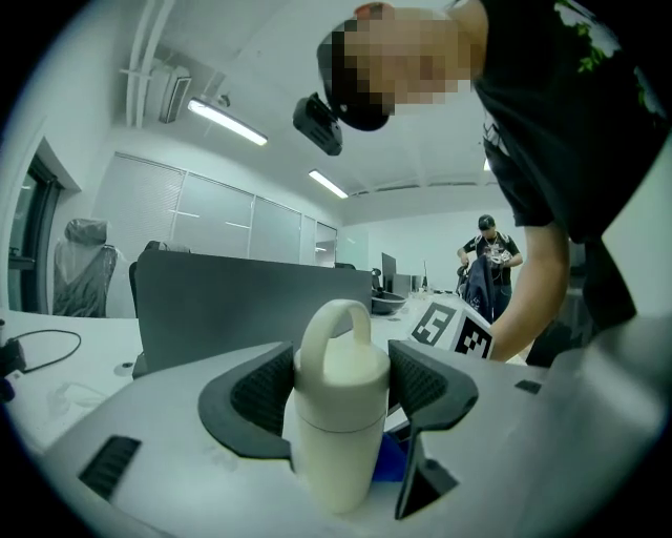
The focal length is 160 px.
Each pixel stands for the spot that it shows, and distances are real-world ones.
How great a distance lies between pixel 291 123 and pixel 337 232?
3.002 metres

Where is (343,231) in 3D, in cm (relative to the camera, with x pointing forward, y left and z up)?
(463.8, -13.5, 101.8)

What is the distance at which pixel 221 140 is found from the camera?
1.802 m

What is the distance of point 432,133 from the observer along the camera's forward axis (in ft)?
6.564

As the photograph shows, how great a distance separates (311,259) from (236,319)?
342.4 cm

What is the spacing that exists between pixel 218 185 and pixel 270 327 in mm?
2709

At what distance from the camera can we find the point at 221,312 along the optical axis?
236 millimetres

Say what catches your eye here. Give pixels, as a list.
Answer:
- lid (338,369)

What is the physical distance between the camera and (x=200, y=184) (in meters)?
1.694

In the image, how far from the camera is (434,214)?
342.5 centimetres

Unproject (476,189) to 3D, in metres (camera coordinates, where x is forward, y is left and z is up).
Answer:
(2.874, -3.280, 1.831)

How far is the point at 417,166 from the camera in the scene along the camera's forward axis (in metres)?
2.843

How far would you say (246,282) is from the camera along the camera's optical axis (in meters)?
0.275

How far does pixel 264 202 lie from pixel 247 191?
359 millimetres

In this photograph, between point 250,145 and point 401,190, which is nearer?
point 250,145

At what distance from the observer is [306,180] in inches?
134.96

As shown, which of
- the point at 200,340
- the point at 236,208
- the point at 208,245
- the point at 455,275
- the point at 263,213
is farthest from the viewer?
the point at 455,275

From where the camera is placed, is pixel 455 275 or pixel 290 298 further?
pixel 455 275
